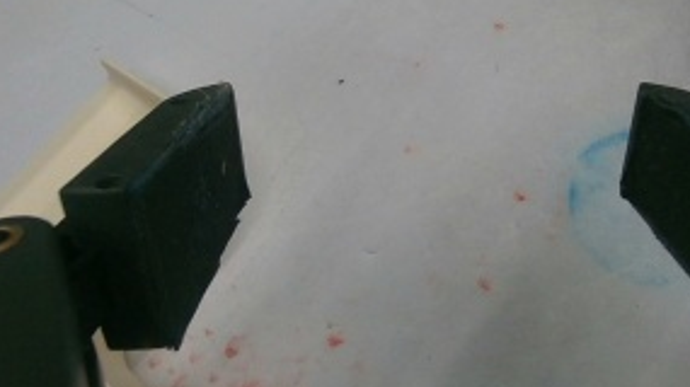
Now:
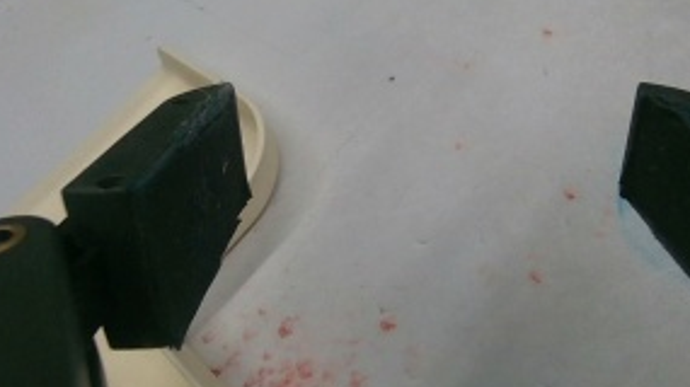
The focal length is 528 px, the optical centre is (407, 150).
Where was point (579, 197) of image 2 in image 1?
[530, 198]
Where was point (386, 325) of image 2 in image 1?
[333, 341]
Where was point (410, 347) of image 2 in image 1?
[357, 363]
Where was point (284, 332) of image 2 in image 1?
[231, 352]
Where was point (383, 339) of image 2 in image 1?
[330, 356]
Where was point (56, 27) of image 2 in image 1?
[4, 41]
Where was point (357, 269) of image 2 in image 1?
[304, 283]
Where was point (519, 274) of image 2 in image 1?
[468, 282]
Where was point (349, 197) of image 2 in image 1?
[297, 207]
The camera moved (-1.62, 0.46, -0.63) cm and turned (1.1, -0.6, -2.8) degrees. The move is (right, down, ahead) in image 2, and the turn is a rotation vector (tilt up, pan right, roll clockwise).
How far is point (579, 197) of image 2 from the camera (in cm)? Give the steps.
Match in image 1: (530, 198)
Lens distortion: small
Without the rotation = (530, 198) rotated by (-1.1, 0.6, 2.8) degrees = (533, 214)
Shift in x = 533 - 579 = -46 px
Pixels from centre = 533 - 407 = 126 px
Depth = (focal length · move right - pixels from centre · move ahead) / shift = (528 · (-1.62) - 126 · (-0.63)) / (-46) = (-855.36 - (-79.38)) / (-46) = -775.98 / (-46) = 16.9 cm
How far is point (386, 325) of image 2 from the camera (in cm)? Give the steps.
Match in image 1: (333, 341)
Lens distortion: small
Without the rotation = (333, 341) rotated by (-1.1, 0.6, 2.8) degrees = (329, 348)
Shift in x = 329 - 386 = -57 px
Pixels from centre = 329 - 407 = -78 px
Depth = (focal length · move right - pixels from centre · move ahead) / shift = (528 · (-1.62) - (-78) · (-0.63)) / (-57) = (-855.36 - 49.14) / (-57) = -904.5 / (-57) = 15.9 cm
